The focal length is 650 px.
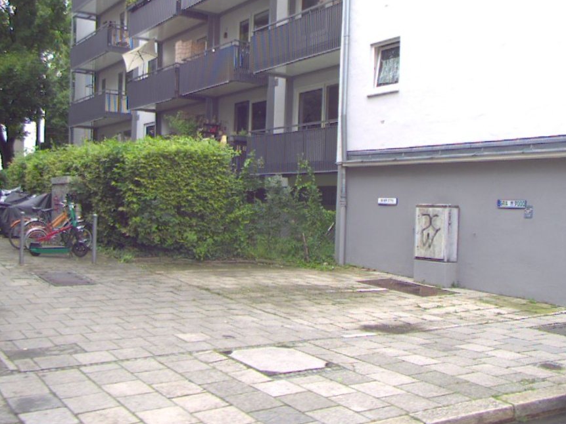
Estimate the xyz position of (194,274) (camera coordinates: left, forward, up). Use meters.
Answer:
(1.51, 10.98, -1.02)

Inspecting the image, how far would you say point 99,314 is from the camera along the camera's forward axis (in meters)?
7.43

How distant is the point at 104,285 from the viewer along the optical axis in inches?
369

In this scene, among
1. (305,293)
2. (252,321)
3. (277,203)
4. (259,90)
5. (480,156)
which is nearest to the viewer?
(252,321)

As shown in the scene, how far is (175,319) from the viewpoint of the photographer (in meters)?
7.46

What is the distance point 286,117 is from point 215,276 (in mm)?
9214

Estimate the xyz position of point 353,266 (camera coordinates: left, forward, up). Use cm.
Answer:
(-142, 1338, -107)

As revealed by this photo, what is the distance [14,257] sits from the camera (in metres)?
11.8

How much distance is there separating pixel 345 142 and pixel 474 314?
6155mm

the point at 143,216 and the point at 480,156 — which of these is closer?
the point at 480,156

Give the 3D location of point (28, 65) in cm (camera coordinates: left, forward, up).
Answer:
(1319, 3254, 732)

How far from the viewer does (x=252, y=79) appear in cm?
1971

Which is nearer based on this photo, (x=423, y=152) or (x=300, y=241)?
(x=423, y=152)

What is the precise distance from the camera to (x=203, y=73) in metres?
20.1

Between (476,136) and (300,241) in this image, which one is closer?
(476,136)

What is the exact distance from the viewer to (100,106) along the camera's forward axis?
27572mm

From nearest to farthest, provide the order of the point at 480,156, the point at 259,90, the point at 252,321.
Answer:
the point at 252,321 < the point at 480,156 < the point at 259,90

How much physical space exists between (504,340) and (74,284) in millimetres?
5879

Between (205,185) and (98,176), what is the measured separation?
8.52ft

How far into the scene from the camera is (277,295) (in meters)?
9.49

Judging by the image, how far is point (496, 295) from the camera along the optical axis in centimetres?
1075

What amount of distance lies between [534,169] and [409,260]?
2.93m

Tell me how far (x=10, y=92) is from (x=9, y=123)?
19.6ft
